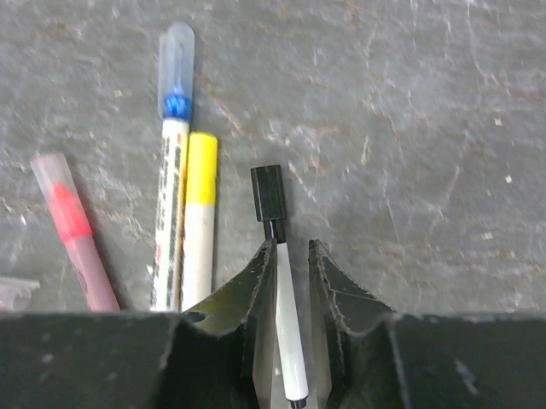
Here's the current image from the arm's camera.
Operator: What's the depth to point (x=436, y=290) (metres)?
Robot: About 0.159 metres
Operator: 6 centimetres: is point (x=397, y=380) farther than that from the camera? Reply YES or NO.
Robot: NO
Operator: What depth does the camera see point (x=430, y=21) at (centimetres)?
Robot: About 16.2 centimetres
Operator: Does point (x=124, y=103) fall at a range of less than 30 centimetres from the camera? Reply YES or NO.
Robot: YES
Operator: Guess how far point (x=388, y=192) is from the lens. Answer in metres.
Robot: About 0.162 metres
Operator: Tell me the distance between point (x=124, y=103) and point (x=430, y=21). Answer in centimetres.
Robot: About 14.5 centimetres
